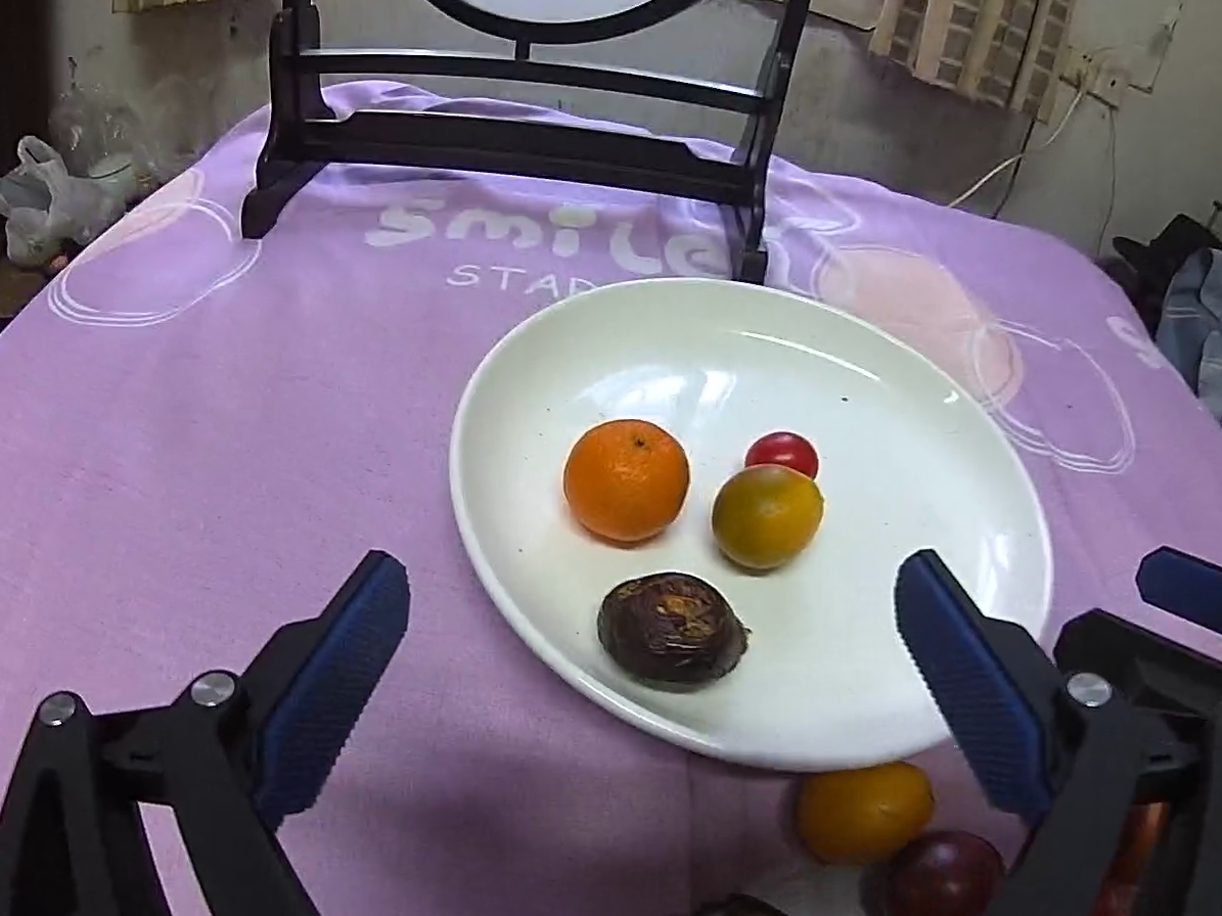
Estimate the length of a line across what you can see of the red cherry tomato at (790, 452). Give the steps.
Real size ≈ 2.9 cm
Endpoints: (751, 445), (818, 458)
Size in the image = sqrt((818 - 751)^2 + (458 - 445)^2) = 68 px
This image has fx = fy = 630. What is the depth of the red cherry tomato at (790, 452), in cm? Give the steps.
Distance = focal length * real size / size in the image = 630 * 2.9 / 68 = 26.9 cm
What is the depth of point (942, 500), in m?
0.281
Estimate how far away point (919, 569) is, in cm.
10.1
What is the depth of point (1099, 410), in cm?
36.6
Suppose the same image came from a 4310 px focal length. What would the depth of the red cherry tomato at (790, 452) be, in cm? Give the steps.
Distance = focal length * real size / size in the image = 4310 * 2.9 / 68 = 183.8 cm
